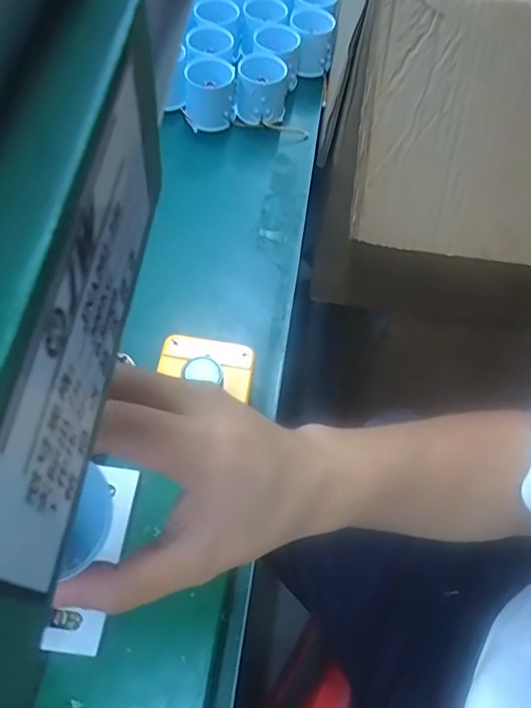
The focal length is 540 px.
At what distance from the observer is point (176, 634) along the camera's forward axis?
29.7cm

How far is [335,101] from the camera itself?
21.26 inches

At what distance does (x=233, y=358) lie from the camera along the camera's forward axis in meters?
0.385

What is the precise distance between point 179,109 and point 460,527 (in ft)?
1.659

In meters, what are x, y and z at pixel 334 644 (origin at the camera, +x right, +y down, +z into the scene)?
(0.071, 0.298, 0.557)

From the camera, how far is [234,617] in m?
0.360

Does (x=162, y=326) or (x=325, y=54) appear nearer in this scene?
(x=162, y=326)

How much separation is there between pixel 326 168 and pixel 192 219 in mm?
189

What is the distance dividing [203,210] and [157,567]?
15.16 inches

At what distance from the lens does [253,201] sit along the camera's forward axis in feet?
1.776

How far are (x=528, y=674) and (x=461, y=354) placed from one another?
0.537 metres

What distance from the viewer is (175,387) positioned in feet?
0.728

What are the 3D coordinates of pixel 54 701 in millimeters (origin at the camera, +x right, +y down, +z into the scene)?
(-109, 180, 280)

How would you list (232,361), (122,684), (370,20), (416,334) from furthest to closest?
(416,334)
(370,20)
(232,361)
(122,684)

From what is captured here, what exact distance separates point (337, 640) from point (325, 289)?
47.2cm

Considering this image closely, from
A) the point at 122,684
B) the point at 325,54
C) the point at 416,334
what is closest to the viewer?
the point at 122,684

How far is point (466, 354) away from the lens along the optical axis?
828 mm

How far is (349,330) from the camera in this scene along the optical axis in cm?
88.4

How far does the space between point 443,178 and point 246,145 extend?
0.677 feet

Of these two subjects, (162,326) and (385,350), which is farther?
(385,350)

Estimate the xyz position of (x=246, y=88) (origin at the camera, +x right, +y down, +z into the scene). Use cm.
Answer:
(-1.9, -27.5, 56.2)

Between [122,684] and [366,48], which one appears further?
[366,48]

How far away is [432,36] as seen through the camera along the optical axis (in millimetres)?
422
